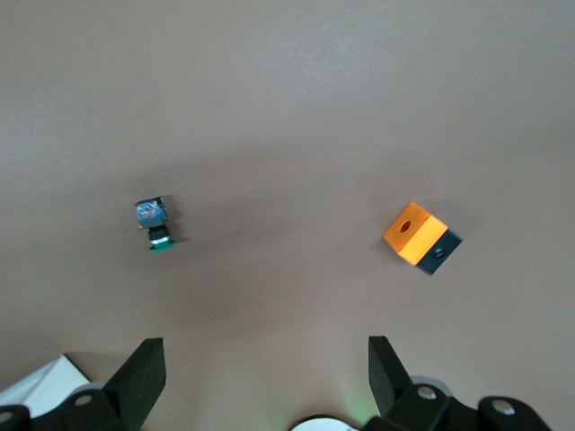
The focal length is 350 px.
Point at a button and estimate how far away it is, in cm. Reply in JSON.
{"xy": [154, 224], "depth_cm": 51.2}
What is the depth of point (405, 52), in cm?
48.0
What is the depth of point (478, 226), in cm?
56.7
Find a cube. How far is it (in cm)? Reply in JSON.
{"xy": [420, 237], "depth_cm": 48.9}
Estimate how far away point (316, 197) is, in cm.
54.0
